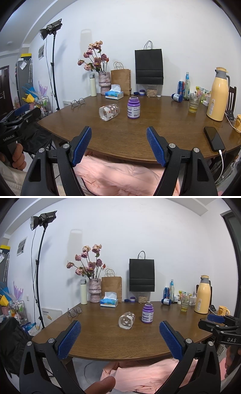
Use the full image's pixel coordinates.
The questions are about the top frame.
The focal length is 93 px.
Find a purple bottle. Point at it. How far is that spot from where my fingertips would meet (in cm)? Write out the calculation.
Where the fingertips would meet: at (119, 127), depth ≈ 12.9 cm
Purple bottle: at (133, 110), depth ≈ 43.2 cm
Forward = object depth − fingertip depth = 43.2 − 12.9 = 30.3 cm
Right of the fingertips ≈ 6.8 cm
Down from the fingertips ≈ 0.0 cm
Distance = √(forward² + right² + down²) = √(30.3² + 6.8² + 0.0²) = 31.1 cm
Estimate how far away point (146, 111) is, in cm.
53.4
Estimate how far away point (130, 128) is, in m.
0.367
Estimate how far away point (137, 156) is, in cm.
22.6
